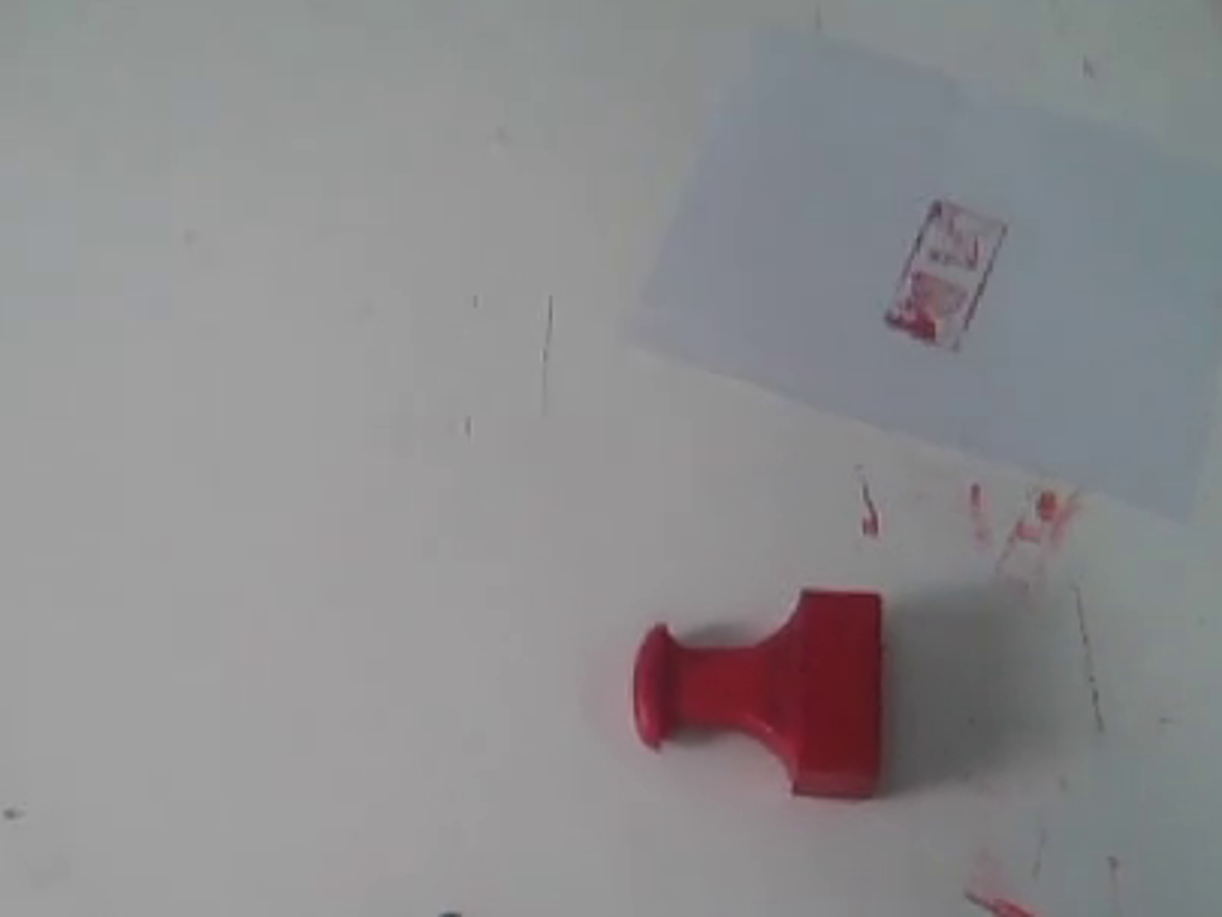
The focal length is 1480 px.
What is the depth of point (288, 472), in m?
0.365
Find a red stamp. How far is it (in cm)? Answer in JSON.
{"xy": [939, 291], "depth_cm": 37.8}
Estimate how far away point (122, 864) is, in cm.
32.9
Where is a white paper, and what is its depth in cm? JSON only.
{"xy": [1087, 245], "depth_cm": 38.2}
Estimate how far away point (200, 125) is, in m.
0.406
